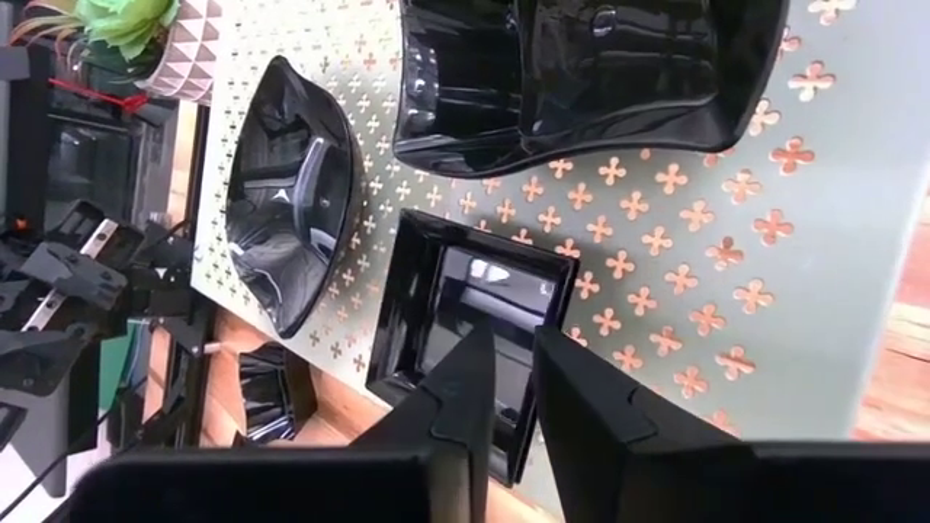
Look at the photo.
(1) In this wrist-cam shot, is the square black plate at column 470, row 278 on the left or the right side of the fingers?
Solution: left
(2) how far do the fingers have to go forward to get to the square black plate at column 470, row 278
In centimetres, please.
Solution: 3.8 centimetres or so.
